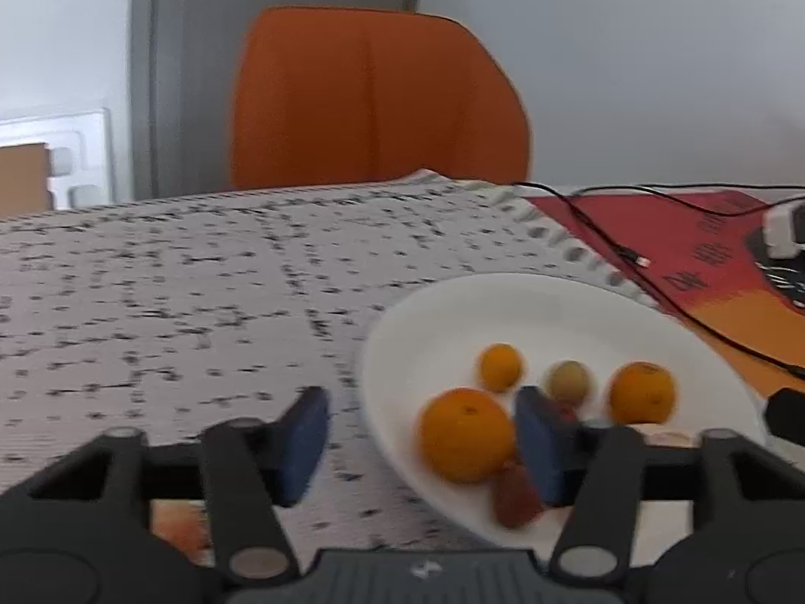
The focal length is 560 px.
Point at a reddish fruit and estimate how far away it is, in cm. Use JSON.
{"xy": [178, 528], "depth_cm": 18.2}
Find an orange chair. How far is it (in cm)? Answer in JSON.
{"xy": [376, 102], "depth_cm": 80.2}
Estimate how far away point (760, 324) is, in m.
0.42
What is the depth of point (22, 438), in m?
0.20
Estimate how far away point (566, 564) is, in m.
0.06
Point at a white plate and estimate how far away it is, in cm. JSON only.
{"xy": [430, 334], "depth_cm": 29.6}
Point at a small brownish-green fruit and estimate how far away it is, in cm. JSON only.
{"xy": [570, 379], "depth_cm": 27.8}
